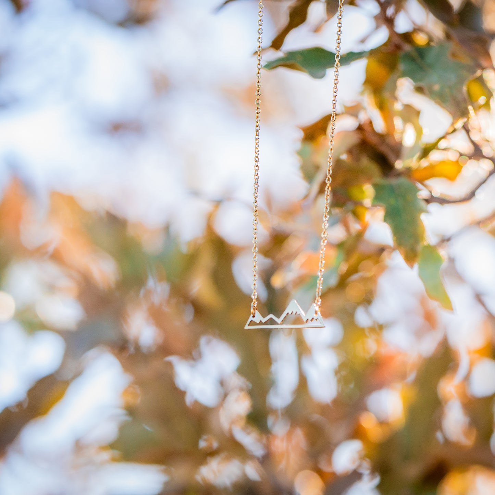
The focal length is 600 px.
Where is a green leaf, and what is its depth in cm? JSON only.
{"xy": [312, 60], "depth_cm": 24.9}
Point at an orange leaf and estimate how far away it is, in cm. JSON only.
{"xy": [438, 171], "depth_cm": 26.5}
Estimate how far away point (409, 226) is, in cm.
24.2
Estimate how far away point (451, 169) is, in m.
0.264
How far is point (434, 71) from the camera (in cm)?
24.0
